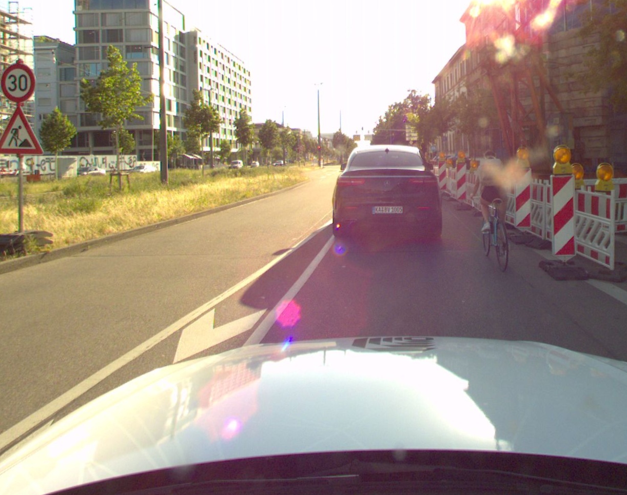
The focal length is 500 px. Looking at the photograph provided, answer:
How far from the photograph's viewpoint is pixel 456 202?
1543 centimetres

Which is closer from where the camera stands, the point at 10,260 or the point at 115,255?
the point at 10,260

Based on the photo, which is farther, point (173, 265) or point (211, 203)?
point (211, 203)

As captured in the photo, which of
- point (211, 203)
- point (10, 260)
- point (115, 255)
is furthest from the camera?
point (211, 203)

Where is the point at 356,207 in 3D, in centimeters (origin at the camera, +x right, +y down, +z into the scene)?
(76, -68, 842)

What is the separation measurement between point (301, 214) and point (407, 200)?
5343 millimetres

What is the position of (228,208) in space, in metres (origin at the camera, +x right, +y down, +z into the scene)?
(-2.35, -1.18, 14.93)

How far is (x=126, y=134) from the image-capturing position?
170 ft

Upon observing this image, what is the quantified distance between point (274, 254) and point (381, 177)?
7.02ft

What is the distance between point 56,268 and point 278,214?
6465mm

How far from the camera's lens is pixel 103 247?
936cm

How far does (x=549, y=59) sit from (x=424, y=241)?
9682mm

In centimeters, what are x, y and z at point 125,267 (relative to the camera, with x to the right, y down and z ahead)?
(-255, 21, 764)

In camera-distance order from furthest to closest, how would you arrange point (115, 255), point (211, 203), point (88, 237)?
point (211, 203), point (88, 237), point (115, 255)

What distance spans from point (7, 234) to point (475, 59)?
4143cm

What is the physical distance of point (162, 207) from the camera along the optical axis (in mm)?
14292

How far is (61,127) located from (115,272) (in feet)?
129

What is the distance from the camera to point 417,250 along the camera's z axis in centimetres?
792

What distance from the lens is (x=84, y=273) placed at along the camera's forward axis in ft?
24.1

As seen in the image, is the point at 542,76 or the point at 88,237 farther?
the point at 542,76

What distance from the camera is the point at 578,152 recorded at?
43.7ft

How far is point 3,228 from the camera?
1096 cm

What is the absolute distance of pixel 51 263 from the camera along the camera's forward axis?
817 cm
